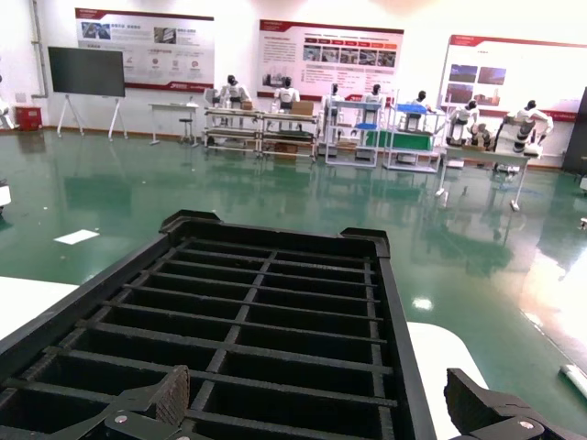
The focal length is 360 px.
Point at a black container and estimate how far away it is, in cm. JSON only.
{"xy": [274, 320], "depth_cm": 39.5}
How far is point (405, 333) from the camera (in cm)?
33.7
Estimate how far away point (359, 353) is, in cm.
34.9
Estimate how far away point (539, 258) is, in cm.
307.5
